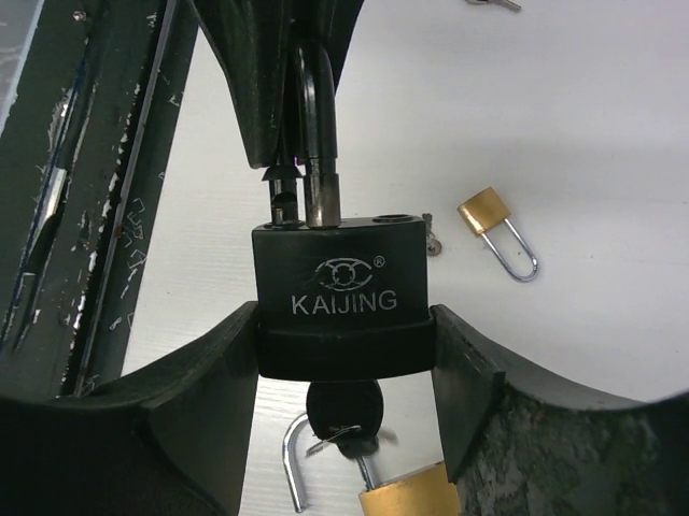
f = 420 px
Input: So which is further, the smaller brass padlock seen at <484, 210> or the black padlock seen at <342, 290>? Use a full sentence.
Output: Between the smaller brass padlock seen at <484, 210> and the black padlock seen at <342, 290>, the greater distance from the camera belongs to the smaller brass padlock.
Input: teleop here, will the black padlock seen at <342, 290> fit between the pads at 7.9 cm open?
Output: yes
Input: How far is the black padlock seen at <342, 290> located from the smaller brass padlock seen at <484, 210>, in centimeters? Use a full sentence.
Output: The distance from the black padlock seen at <342, 290> to the smaller brass padlock seen at <484, 210> is 21.5 cm.
